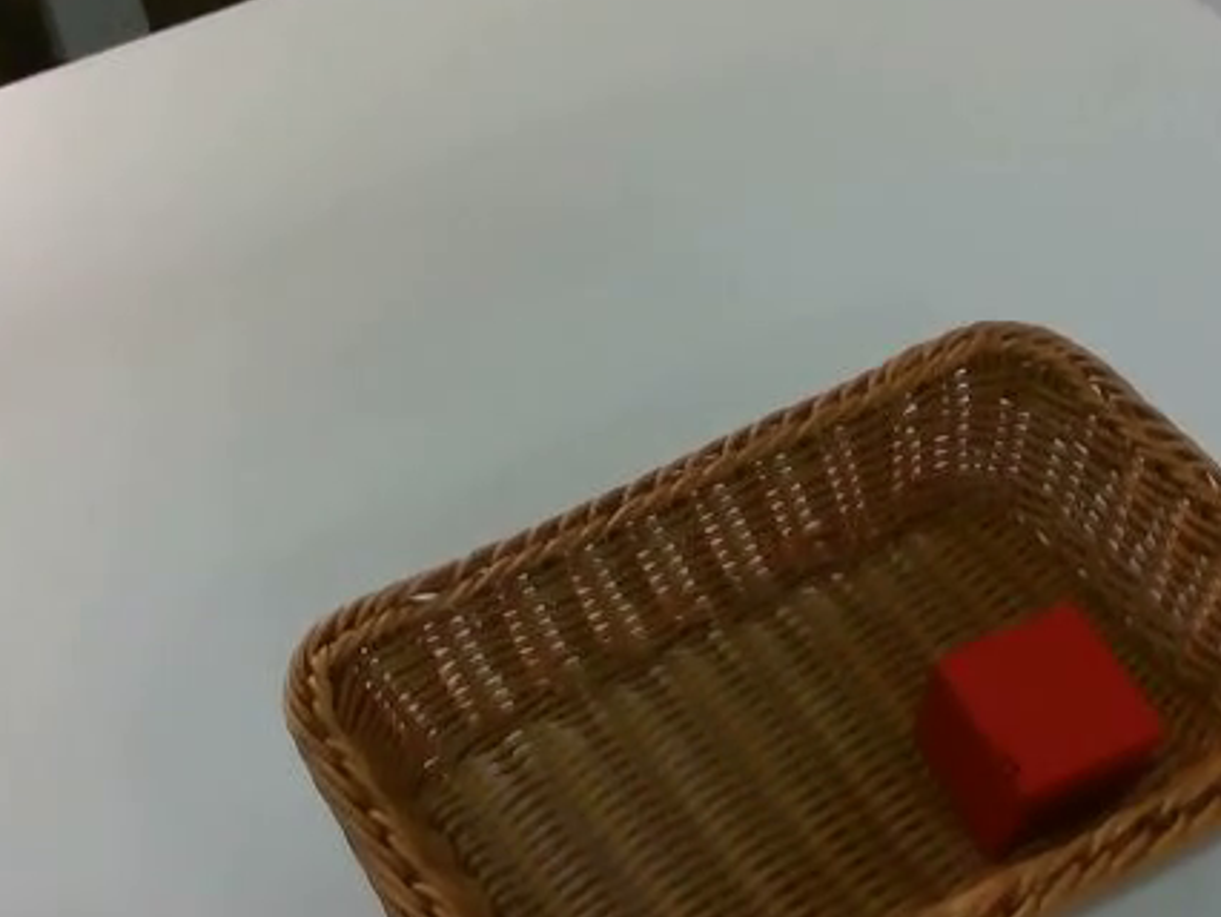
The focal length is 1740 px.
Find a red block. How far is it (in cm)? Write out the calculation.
Location: (1033, 729)
Opposite edges: (940, 778), (1121, 667)
Size in the image = √((1121 − 940)² + (778 − 667)²) = 212 px
True size ≈ 6.3 cm
Depth = focal length × true size ÷ size in the image = 1740 × 6.3 ÷ 212 = 51.7 cm
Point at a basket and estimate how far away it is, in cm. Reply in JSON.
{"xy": [611, 755], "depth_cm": 55.2}
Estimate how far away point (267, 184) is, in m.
0.724
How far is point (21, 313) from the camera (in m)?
0.679
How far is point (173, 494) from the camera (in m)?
0.628
